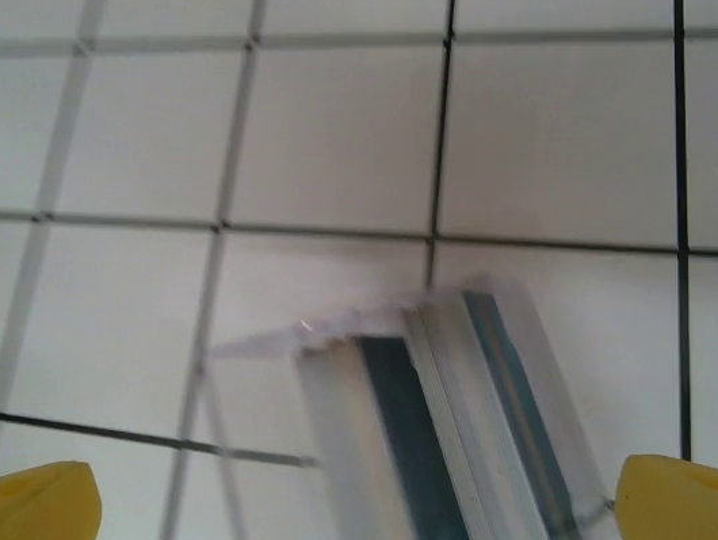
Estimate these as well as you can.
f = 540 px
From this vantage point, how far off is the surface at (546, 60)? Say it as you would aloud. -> twenty-five centimetres
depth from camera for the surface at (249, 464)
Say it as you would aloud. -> twenty-two centimetres
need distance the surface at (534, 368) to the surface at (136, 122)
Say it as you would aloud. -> twenty-three centimetres
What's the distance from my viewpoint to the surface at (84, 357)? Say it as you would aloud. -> twenty-five centimetres
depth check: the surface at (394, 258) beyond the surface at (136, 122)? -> no
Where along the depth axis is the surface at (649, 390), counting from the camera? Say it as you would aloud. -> twenty-one centimetres
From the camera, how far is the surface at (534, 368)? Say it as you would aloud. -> twenty-one centimetres
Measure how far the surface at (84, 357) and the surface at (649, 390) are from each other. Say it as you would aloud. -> twenty-four centimetres
